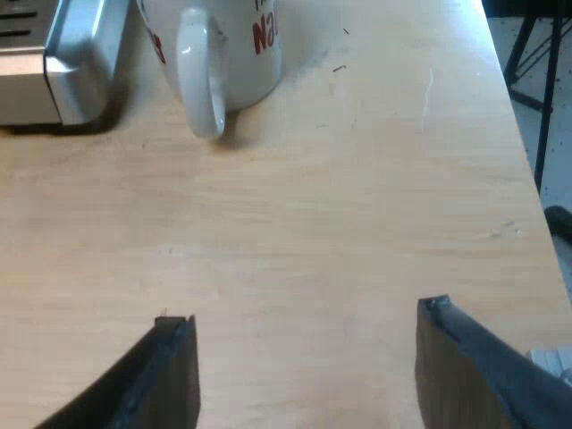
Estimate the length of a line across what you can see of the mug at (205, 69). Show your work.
Physical span ≈ 7.6 cm
Edges: (164, 69), (281, 69)
Span in the image = 281 − 164 = 117 px
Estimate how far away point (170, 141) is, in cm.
35.6
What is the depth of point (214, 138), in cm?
35.6
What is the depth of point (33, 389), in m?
0.278
